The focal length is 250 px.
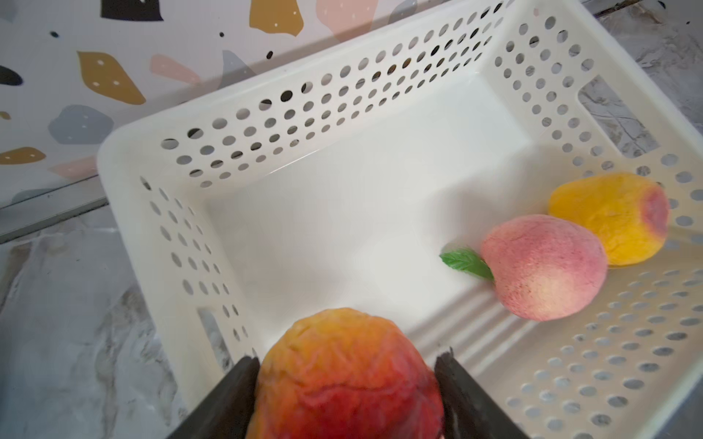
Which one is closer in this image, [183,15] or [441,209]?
[183,15]

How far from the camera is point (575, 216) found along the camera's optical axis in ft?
0.596

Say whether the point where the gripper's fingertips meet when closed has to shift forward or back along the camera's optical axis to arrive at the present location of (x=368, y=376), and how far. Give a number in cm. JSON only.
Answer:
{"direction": "back", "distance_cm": 2.2}

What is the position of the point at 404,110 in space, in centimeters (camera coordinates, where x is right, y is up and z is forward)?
(5.5, 10.8, 24.0)

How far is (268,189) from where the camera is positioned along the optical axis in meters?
0.205

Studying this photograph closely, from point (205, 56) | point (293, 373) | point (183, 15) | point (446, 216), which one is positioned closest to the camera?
point (293, 373)

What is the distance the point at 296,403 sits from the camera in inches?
2.68

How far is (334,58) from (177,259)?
0.145 meters

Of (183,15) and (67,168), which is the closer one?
(183,15)

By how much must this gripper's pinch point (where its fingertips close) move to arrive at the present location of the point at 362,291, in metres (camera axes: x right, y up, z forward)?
(0.011, 0.004, 0.100)

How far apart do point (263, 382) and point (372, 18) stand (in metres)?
0.264

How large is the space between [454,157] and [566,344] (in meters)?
0.164

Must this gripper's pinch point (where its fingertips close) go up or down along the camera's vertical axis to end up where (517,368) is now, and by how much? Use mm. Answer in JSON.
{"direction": "down", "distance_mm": 50}

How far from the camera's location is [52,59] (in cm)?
14.0

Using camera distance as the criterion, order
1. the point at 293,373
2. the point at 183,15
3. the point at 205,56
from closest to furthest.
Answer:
the point at 293,373 < the point at 183,15 < the point at 205,56

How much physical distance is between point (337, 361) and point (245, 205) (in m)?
0.159

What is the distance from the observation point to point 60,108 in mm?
161

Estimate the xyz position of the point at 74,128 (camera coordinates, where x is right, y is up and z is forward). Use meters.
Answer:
(-0.194, 0.067, 0.175)

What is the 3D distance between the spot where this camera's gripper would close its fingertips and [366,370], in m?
0.025

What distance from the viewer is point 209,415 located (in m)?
0.067

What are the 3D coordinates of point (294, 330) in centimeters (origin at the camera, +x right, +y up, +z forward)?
(-1.8, -3.3, 8.4)

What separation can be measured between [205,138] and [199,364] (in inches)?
4.47

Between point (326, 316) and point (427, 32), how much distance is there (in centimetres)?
19.8

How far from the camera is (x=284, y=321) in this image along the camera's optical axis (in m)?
0.183

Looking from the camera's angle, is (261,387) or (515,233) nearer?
(261,387)

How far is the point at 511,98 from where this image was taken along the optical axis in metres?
0.243

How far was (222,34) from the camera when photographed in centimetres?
17.2
